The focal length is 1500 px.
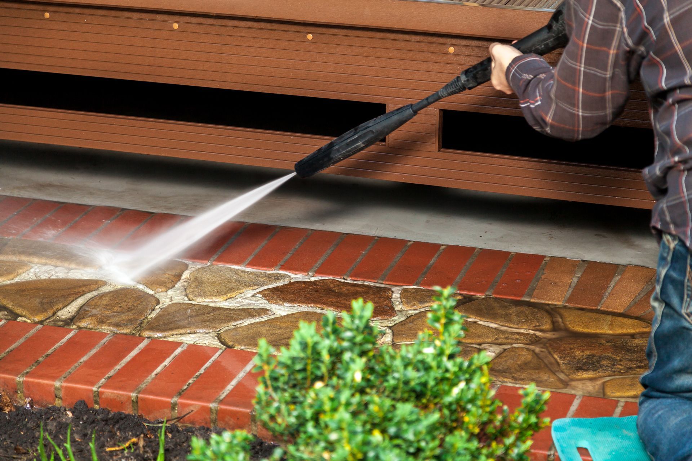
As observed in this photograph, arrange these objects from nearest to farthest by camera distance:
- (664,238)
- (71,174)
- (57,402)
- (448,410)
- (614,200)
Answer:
(448,410)
(664,238)
(57,402)
(614,200)
(71,174)

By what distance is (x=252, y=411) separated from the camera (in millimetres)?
4027

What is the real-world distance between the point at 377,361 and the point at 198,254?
11.4 ft

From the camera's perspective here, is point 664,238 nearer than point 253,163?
Yes

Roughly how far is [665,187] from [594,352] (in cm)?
159

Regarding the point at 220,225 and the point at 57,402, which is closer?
the point at 57,402

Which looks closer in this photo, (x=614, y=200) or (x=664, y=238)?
(x=664, y=238)

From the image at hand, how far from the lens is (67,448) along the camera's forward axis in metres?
3.95

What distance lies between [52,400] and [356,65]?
215 cm

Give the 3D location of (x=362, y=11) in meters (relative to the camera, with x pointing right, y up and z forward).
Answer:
(0.06, 0.83, 5.68)

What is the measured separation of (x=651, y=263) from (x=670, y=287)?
2927 mm

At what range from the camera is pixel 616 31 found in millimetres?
2937

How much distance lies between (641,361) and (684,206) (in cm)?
173

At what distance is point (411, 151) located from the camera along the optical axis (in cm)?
613

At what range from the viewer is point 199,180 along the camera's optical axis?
781 cm

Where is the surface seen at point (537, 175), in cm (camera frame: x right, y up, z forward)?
(76, 22, 591)

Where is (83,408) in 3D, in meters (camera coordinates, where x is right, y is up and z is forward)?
(-0.75, -0.51, 4.27)

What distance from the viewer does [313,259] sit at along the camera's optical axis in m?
6.07

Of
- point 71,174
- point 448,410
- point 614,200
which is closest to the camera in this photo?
point 448,410

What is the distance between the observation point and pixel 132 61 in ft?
20.9

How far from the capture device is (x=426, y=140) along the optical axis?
6062 mm

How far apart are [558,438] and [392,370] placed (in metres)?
1.25

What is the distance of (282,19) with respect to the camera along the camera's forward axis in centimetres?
586
